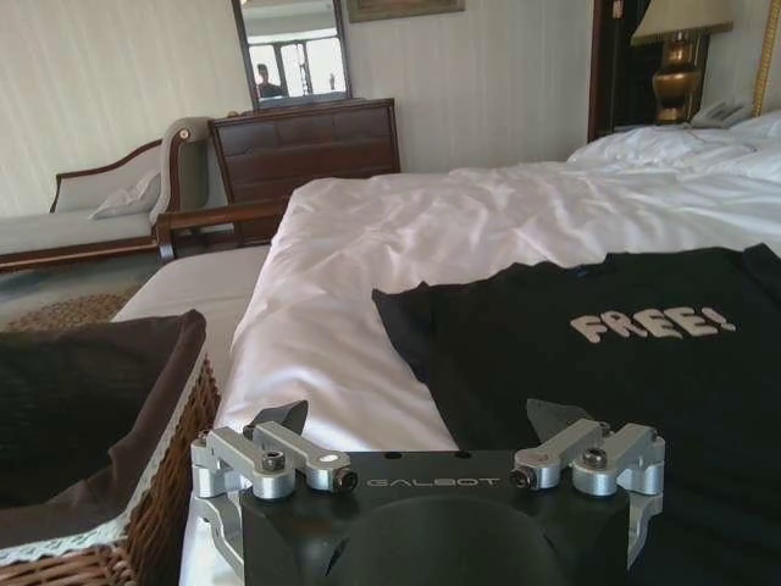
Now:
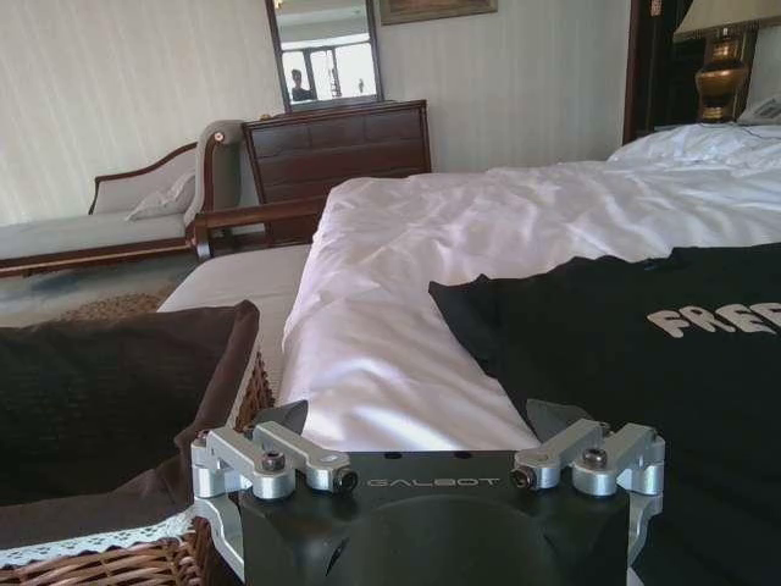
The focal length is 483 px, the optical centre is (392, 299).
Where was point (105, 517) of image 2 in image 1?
[35, 527]
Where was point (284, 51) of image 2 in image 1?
[253, 46]
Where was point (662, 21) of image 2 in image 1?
[623, 22]
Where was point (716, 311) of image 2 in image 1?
[634, 317]
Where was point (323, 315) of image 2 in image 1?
[267, 324]
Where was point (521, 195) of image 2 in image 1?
[476, 198]
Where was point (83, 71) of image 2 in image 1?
[41, 64]
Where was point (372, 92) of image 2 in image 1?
[342, 88]
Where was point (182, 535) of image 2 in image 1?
[114, 541]
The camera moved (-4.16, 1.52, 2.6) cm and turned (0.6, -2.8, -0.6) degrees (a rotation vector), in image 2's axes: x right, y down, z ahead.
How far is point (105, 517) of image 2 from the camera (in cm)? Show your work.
Match in image 1: (35, 527)
Lens distortion: small
Without the rotation = (35, 527) rotated by (-0.6, 2.8, 0.6) degrees = (66, 522)
Shift in x = 66 − 105 = -39 px
Pixels from centre = 66 − 392 = -326 px
Depth = (focal length × move right − pixels from centre × move ahead) / shift = (483 × (-4.16) − (-326) × 2.6) / (-39) = (-2009.28 − (-847.6)) / (-39) = -1161.68 / (-39) = 29.8 cm
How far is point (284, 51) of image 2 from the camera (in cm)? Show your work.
Match in image 1: (253, 46)
Lens distortion: small
Without the rotation = (253, 46) rotated by (-0.6, 2.8, 0.6) degrees = (281, 54)
Shift in x = 281 − 284 = -3 px, too small to triangulate
Estimated depth ≈ 318.3 cm
